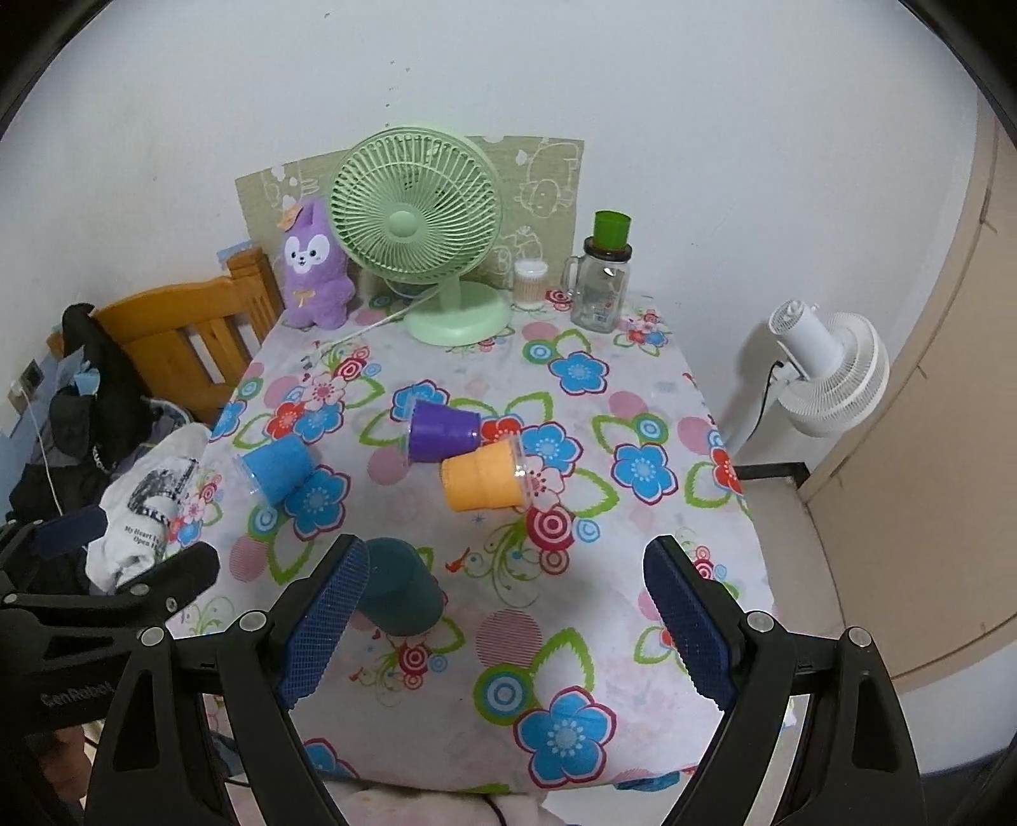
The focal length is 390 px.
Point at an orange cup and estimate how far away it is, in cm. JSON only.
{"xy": [489, 477], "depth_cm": 35.8}
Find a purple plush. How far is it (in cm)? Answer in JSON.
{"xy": [319, 291], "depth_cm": 56.1}
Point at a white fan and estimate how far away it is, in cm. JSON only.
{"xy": [831, 382], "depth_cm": 55.8}
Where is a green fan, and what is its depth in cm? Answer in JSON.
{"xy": [414, 204], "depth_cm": 36.8}
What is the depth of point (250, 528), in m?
0.38
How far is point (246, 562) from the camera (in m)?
0.35
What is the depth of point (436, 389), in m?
0.52
